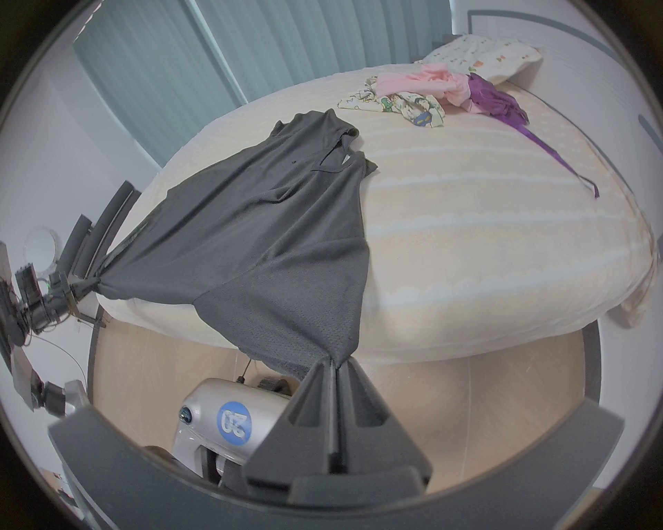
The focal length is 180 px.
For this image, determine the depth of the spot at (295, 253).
0.171 meters
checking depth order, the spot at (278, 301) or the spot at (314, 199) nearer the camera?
the spot at (278, 301)
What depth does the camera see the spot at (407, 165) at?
0.227 meters
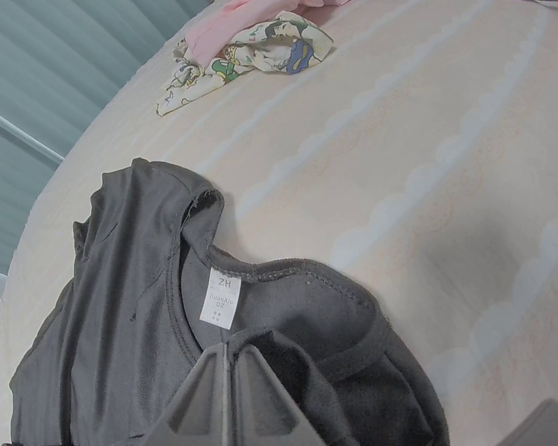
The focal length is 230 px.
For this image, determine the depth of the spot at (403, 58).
0.172 meters
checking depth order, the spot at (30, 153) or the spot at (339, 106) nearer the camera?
the spot at (339, 106)
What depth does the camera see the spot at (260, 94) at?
0.231 meters
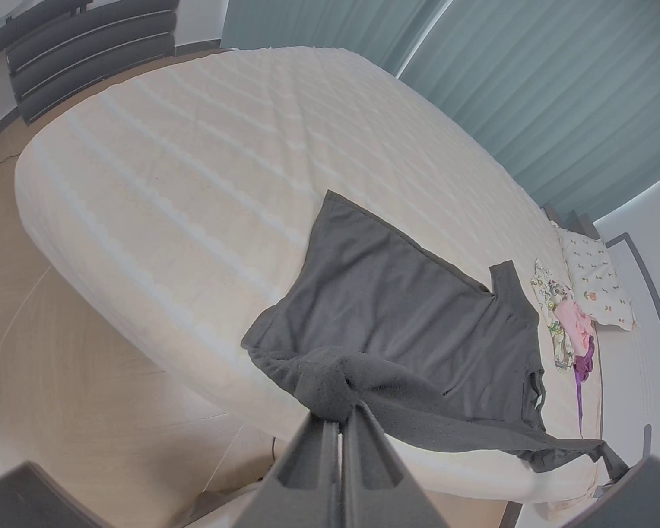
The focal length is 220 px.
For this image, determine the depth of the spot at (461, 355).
0.291 meters
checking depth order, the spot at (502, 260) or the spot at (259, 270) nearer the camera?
the spot at (259, 270)
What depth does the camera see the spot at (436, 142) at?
0.676 meters
